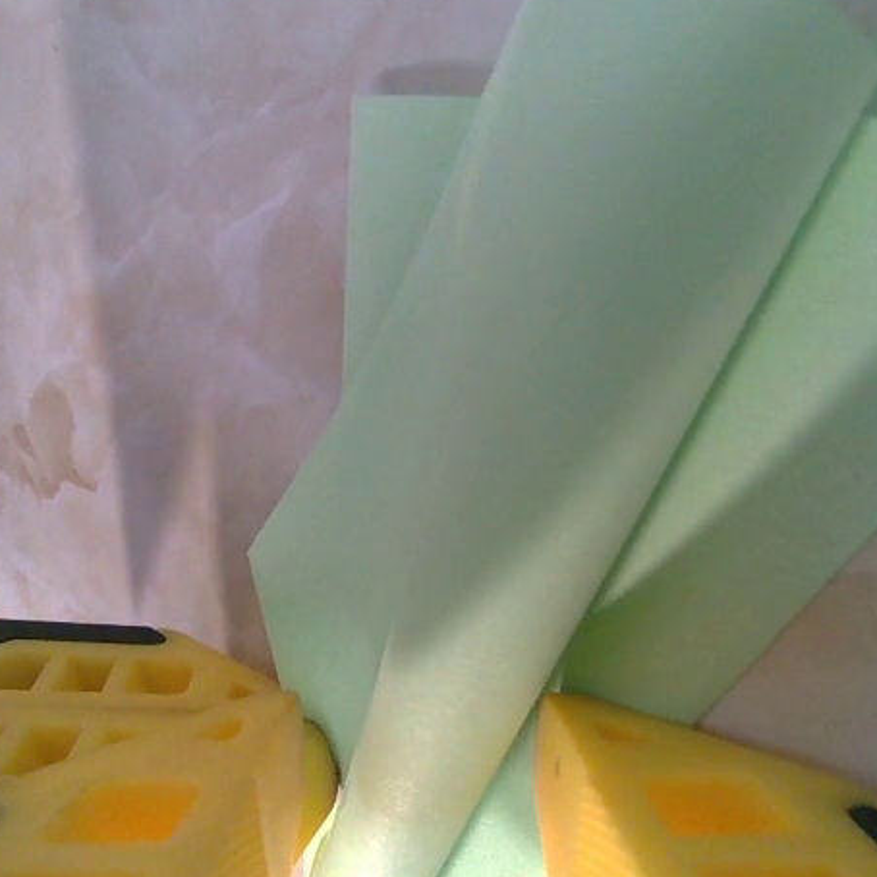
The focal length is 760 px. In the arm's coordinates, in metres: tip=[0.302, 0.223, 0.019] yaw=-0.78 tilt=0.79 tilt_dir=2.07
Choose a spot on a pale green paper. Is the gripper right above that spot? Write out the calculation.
Pale green paper: pixel (665, 116)
Where the gripper would land: (443, 717)
Gap right in the image ≈ 0.023 m
Gap up in the image ≈ 0.068 m
Image right, in the arm's axes = (cos(yaw), sin(yaw)) = (cos(-0.78), sin(-0.78)) = (0.711, -0.703)
Image up, in the arm's axes = (-sin(yaw), cos(yaw)) = (0.703, 0.711)
Move = gap right × image right + gap up × image up = 0.023 × (0.711, -0.703) + 0.068 × (0.703, 0.711) = (0.064, 0.032) m
Target = tip + move = (0.302, 0.223) + (0.064, 0.032) = (0.366, 0.255) m
Distance to move = √(0.064² + 0.032²) = 0.072 m
Lined up (within 0.02 m)? 0.072 ≥ 0.02, so no
